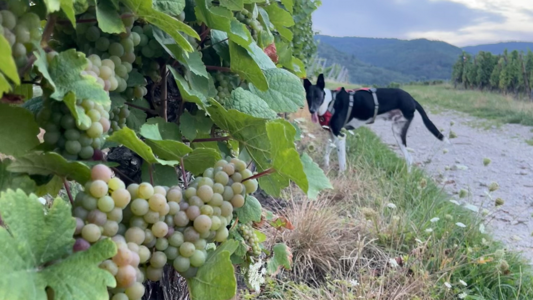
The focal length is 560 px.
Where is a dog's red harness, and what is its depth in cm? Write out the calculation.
Pixel: (329, 113)
Edges: (318, 119), (374, 89)
Size in the image = sqrt((374 - 318)^2 + (119 - 89)^2) = 64 px
Physical size: about 31.4 cm
Depth = focal length * physical size / size in the image = 560 * 31.4 / 64 = 274.8 cm
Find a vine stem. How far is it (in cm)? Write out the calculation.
Pixel: (164, 94)
Edges: (164, 65), (165, 121)
Size in the image = sqrt((165 - 164)^2 + (121 - 65)^2) = 56 px
Physical size: about 8.6 cm
Depth = focal length * physical size / size in the image = 560 * 8.6 / 56 = 86.0 cm
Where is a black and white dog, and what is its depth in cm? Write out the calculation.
Pixel: (363, 114)
Edges: (308, 106), (447, 139)
Size in the image = sqrt((447 - 308)^2 + (139 - 106)^2) = 143 px
Physical size: about 71.1 cm
Depth = focal length * physical size / size in the image = 560 * 71.1 / 143 = 278.4 cm
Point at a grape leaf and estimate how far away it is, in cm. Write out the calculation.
Pixel: (51, 166)
Edges: (14, 161), (89, 172)
Size in the image = sqrt((89 - 14)^2 + (172 - 161)^2) = 76 px
Physical size: about 9.8 cm
Depth = focal length * physical size / size in the image = 560 * 9.8 / 76 = 72.2 cm
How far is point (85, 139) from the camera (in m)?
0.728
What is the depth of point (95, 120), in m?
0.723
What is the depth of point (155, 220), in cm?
73.3
